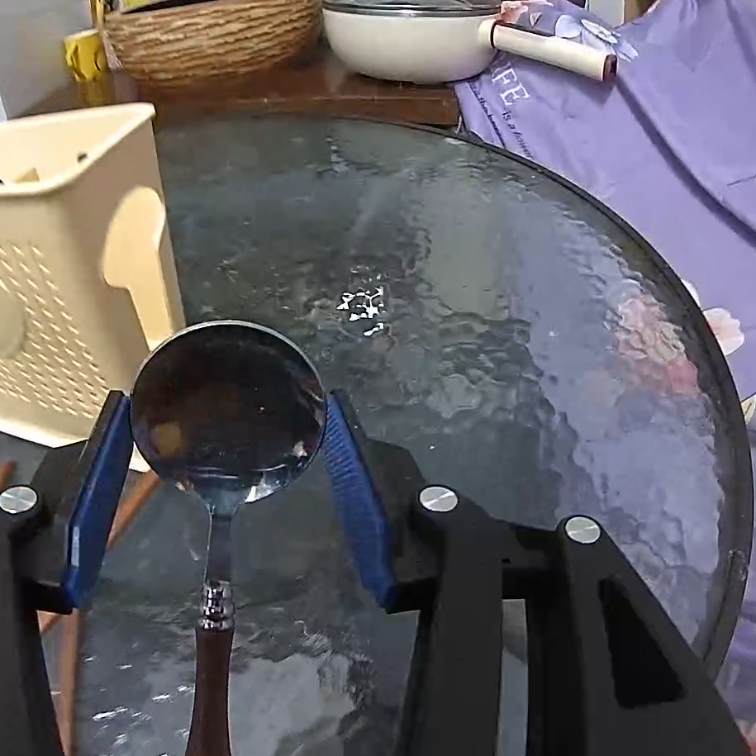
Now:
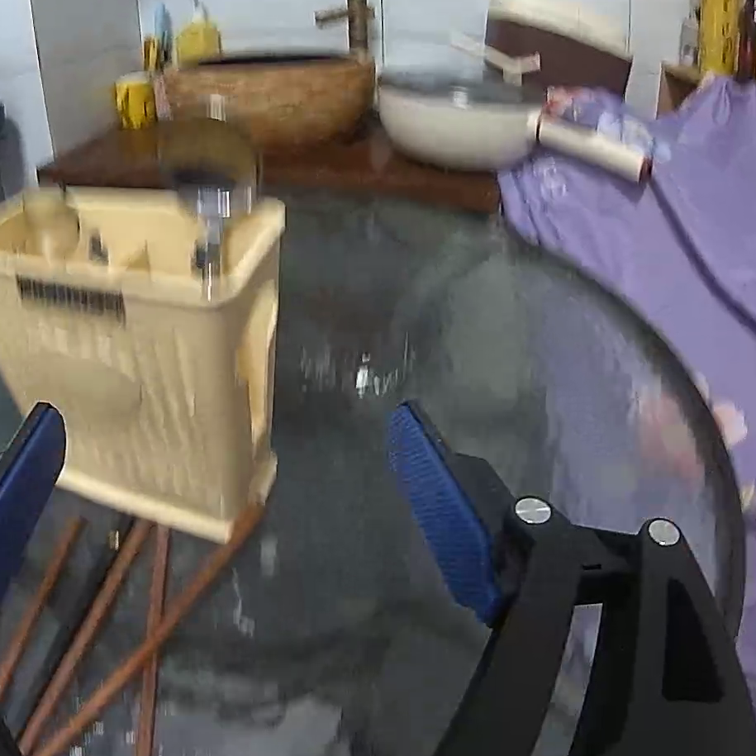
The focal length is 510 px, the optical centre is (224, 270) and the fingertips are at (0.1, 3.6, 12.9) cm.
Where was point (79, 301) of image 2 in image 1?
out of view
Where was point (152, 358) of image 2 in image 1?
[17, 263]
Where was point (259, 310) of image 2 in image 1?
[129, 205]
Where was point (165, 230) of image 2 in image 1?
[42, 147]
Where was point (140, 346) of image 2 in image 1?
[4, 253]
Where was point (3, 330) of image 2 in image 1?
out of view
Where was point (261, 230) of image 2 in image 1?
[129, 121]
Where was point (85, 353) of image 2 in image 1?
out of view
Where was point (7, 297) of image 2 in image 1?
out of view
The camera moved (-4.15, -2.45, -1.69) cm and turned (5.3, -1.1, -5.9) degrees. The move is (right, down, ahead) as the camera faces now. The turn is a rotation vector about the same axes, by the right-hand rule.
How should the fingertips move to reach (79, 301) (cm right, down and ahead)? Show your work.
Match in image 1: out of view, so can't triangulate
Estimated depth ≈ 18.3 cm
Right of the camera = (x - centre x) × depth / focal length = (79 - 224) × 18.3 / 510 = -5.2 cm
Down from the camera = (y - centre y) × depth / focal length = (301 - 270) × 18.3 / 510 = 1.1 cm
Offset = (right, down, depth) - fingertips = (-5.2, 1.1, 18.3) - (0.1, 3.6, 12.9) = (-5.3, -2.5, 5.4) cm
Between the fingers? no
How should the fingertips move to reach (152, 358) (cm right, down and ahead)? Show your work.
Match in image 1: (17, 263)
Lens distortion: too large to triangulate
Estimated depth ≈ 18.5 cm
Right of the camera = (x - centre x) × depth / focal length = (152 - 224) × 18.5 / 510 = -2.6 cm
Down from the camera = (y - centre y) × depth / focal length = (358 - 270) × 18.5 / 510 = 3.2 cm
Offset = (right, down, depth) - fingertips = (-2.6, 3.2, 18.5) - (0.1, 3.6, 12.9) = (-2.7, -0.4, 5.6) cm
Between the fingers? no
